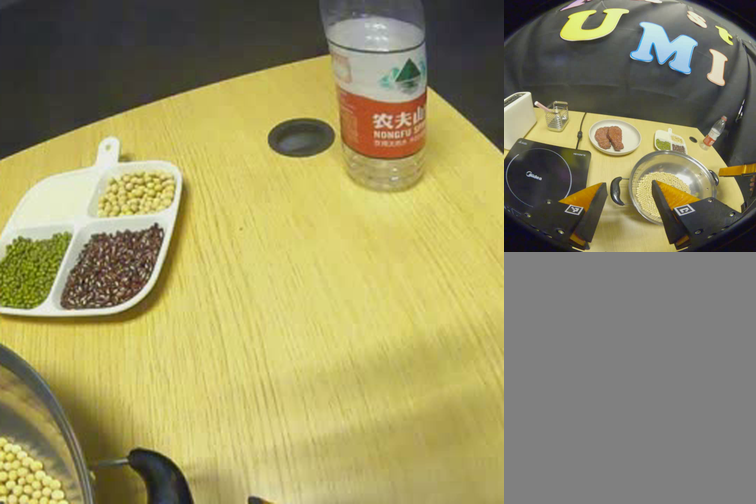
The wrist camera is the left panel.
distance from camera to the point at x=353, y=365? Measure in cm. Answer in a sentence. The camera sees the point at x=353, y=365 at a depth of 25.1 cm.
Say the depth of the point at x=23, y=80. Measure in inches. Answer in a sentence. In this image, the depth of the point at x=23, y=80 is roughly 17.9 in.
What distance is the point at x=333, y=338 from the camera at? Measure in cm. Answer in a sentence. Looking through the camera, the point at x=333, y=338 is about 26.5 cm away.
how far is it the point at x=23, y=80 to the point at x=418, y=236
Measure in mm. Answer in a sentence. As the crow flies, the point at x=23, y=80 to the point at x=418, y=236 is 426 mm.
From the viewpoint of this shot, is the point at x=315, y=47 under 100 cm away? yes
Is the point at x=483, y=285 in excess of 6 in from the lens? yes
